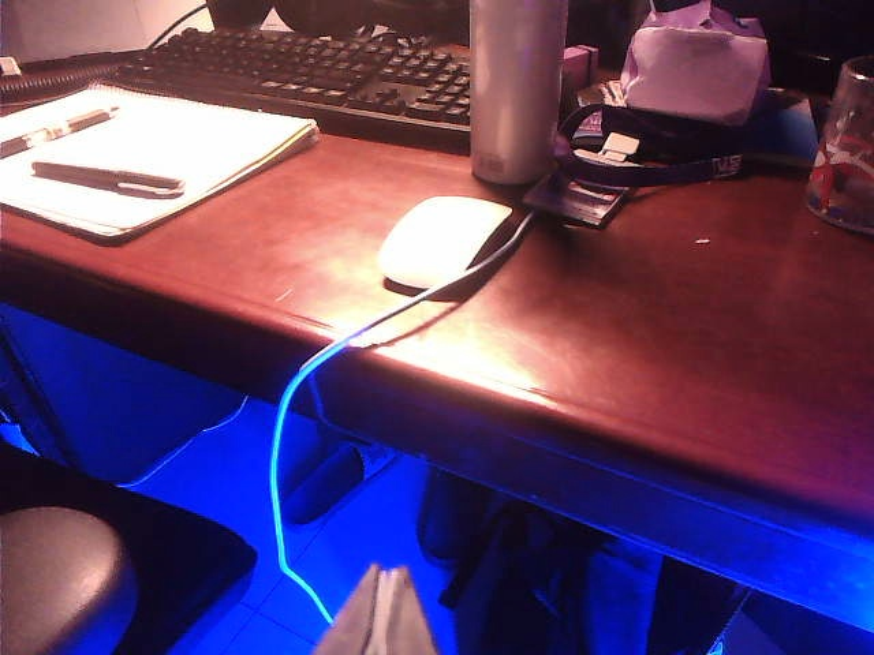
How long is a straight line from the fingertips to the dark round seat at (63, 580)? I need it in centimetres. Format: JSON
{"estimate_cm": 28.1}
